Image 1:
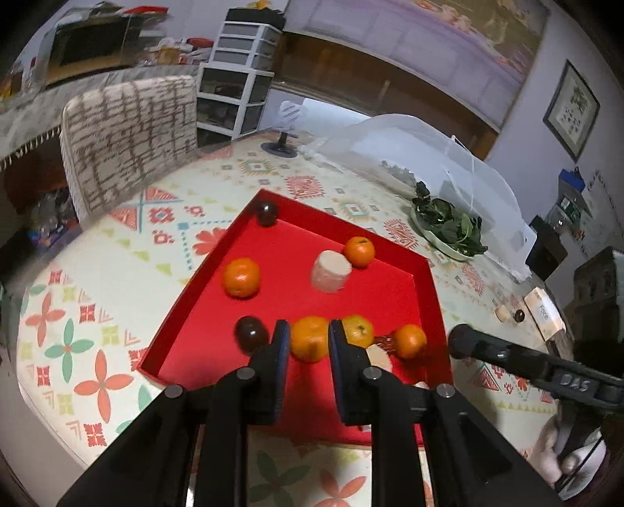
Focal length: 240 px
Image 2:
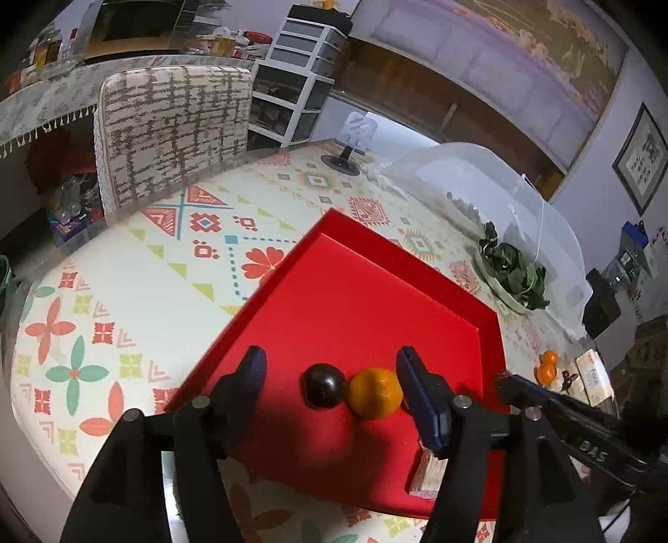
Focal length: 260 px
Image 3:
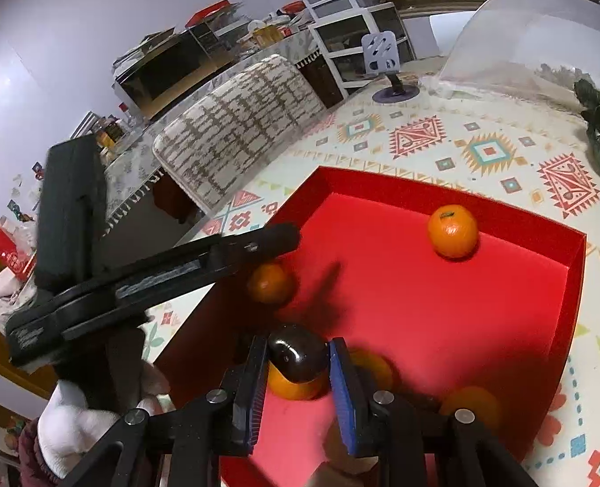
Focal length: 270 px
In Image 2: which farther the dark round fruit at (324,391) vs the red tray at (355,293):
the red tray
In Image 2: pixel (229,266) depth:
0.201 metres
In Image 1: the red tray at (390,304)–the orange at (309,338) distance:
0.131 metres
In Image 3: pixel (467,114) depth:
0.272 metres
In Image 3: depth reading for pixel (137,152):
0.912 metres
